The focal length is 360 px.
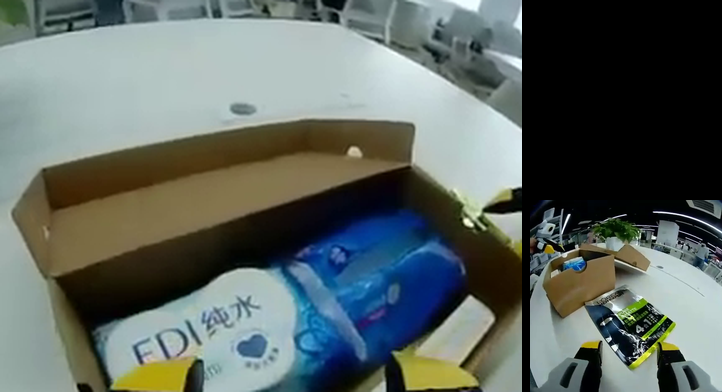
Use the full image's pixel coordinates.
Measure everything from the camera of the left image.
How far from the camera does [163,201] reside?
0.890ft

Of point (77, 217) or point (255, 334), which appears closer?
point (255, 334)

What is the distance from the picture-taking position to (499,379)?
0.227 meters

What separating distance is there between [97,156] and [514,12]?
5.379 meters

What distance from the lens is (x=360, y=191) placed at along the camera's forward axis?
272 millimetres

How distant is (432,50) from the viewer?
3848mm

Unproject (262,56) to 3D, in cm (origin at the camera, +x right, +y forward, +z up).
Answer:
(-0.1, 72.9, 30.2)

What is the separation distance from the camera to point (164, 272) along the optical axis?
0.201m

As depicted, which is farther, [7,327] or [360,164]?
[360,164]

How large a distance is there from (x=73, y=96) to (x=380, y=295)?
0.520m

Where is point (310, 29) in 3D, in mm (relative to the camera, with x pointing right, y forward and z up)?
(146, 1017, 519)

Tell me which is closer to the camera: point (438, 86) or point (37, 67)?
point (37, 67)

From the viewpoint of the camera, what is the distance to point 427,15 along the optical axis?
379.6 cm

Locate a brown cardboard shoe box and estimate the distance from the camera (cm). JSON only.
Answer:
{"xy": [138, 256], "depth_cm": 18.6}

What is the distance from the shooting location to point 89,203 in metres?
0.298

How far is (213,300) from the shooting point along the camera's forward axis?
19.3 centimetres

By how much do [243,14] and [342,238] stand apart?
2.859m

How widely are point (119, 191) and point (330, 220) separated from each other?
194 millimetres
